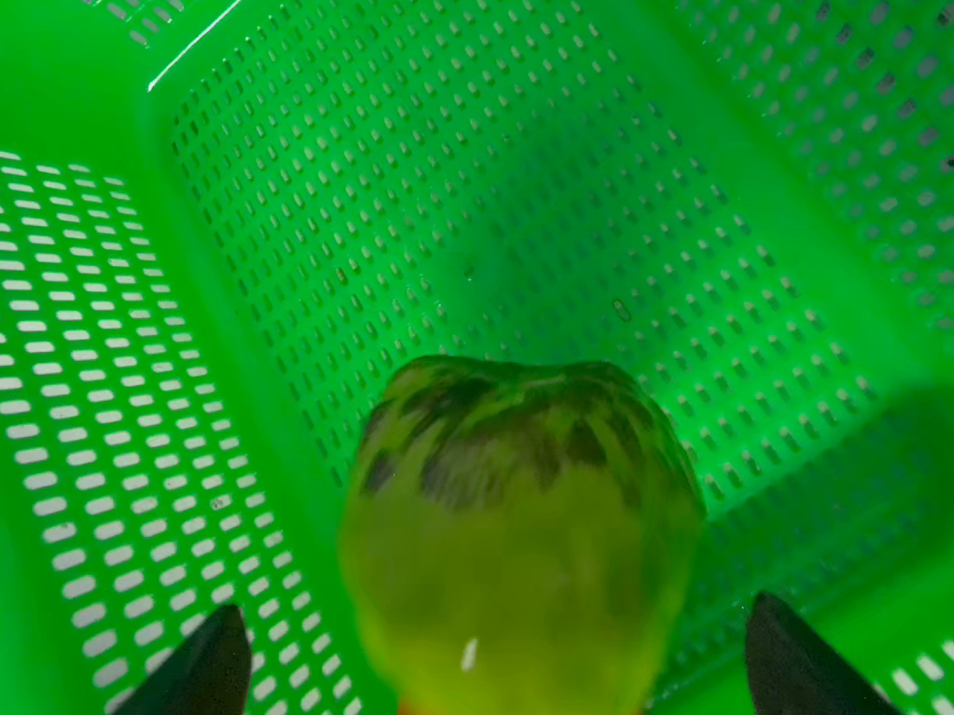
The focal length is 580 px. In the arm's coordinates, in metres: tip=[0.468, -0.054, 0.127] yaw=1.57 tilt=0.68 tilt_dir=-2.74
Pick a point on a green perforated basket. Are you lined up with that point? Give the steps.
Green perforated basket: pixel (719, 72)
Spot straight below the gripper: (576, 503)
Error right in the image ≈ 0.051 m
Error up in the image ≈ 0.130 m
Image right, in the arm's axes = (cos(yaw), sin(yaw)) = (cos(1.57), sin(1.57)) = (0.001, 1.000)
Image up, in the arm's axes = (-sin(yaw), cos(yaw)) = (-1.000, 0.001)
Move = error right · image right + error up · image up = 0.051 · (0.001, 1.000) + 0.130 · (-1.000, 0.001) = (-0.130, 0.051) m
Target = tip + move = (0.468, -0.054) + (-0.130, 0.051) = (0.338, -0.003) m
Length of the move = √((-0.130)² + 0.051²) = 0.140 m
Lined up (within 0.02 m)? 0.140 ≥ 0.02, so no
